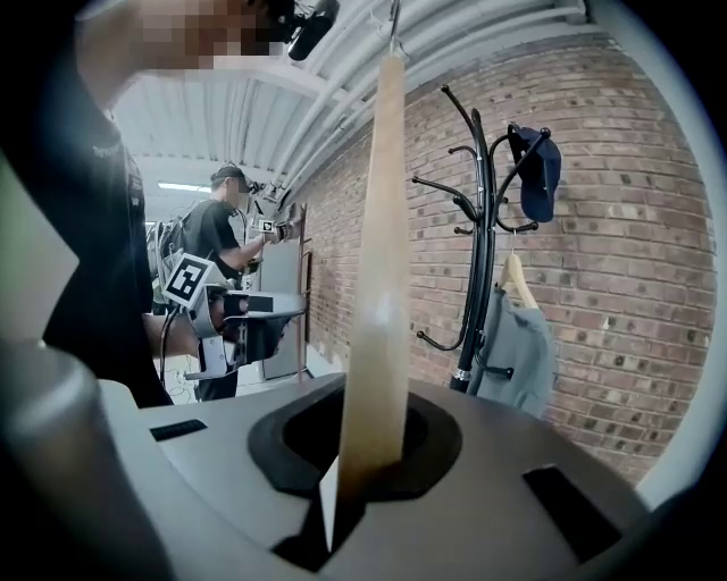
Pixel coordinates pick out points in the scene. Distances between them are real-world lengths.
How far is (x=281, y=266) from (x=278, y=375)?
120.8 cm

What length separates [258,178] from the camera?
2.458 meters

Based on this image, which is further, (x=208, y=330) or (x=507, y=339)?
(x=507, y=339)

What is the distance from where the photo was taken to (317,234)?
5.938ft

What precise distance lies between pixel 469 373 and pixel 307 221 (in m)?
2.247

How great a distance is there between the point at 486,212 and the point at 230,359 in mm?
555

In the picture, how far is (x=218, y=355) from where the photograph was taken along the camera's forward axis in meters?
0.161

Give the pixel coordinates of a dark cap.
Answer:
(534,170)

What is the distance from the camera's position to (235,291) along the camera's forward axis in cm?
18.9

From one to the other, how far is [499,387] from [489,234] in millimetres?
363

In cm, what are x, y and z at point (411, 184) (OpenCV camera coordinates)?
(28.3, -57.8, 85.6)

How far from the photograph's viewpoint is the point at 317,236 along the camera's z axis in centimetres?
180.9

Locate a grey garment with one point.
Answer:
[517,352]

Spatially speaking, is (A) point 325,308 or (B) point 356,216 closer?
(B) point 356,216

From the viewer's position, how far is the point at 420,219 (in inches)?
32.35

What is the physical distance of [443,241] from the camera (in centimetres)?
72.9

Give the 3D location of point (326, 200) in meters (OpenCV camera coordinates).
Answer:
(-0.366, -0.922, 1.681)

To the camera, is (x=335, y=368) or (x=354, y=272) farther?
(x=335, y=368)

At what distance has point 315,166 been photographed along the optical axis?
201.4cm
